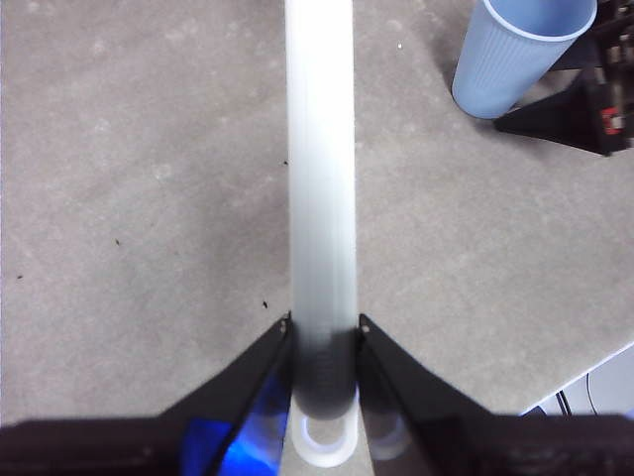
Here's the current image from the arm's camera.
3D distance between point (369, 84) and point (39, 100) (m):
0.29
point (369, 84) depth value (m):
0.41
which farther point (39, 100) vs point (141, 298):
point (39, 100)
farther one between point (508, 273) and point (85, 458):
point (508, 273)
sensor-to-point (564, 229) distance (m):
0.37
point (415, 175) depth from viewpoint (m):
0.38
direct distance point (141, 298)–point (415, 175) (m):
0.24
